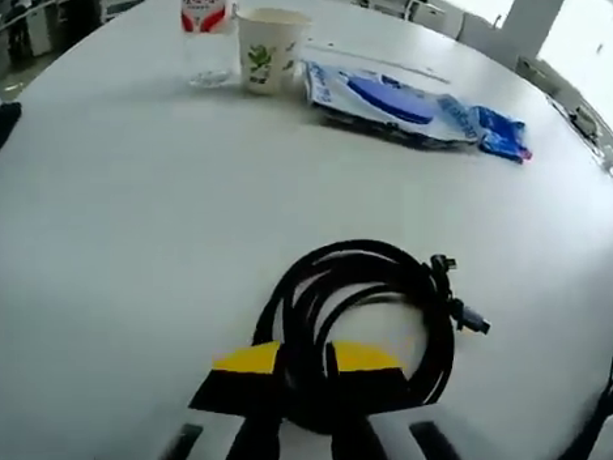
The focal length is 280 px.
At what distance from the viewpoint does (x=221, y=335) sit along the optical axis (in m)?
0.130

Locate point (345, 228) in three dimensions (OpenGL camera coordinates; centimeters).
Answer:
(2.6, 0.1, -18.2)

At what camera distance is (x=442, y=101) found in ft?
0.999

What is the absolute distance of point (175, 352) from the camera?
120 millimetres

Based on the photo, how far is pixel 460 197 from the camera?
22.4 cm

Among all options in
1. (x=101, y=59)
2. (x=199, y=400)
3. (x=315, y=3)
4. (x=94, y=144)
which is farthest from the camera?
(x=315, y=3)

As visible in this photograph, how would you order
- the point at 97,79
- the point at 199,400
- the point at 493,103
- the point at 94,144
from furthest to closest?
the point at 493,103
the point at 97,79
the point at 94,144
the point at 199,400

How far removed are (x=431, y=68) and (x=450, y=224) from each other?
0.401m

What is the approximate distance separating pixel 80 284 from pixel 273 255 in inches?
4.93

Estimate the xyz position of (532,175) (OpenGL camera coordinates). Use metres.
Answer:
(0.329, 0.076, -0.297)

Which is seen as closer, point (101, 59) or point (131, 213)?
point (131, 213)

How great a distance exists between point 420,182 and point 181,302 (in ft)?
0.670

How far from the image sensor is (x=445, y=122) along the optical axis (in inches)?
11.02

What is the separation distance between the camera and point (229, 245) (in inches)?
6.27

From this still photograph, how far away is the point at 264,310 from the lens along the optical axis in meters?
0.136

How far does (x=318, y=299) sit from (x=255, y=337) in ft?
0.127

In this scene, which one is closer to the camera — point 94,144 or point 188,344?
point 188,344

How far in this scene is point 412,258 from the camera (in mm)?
161

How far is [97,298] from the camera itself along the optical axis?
123 millimetres

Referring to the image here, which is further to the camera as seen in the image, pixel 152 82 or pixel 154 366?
pixel 152 82

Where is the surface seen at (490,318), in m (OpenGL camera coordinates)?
(0.135, -0.066, -0.162)

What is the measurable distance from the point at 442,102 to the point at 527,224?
18.7cm

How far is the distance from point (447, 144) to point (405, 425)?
0.920 ft
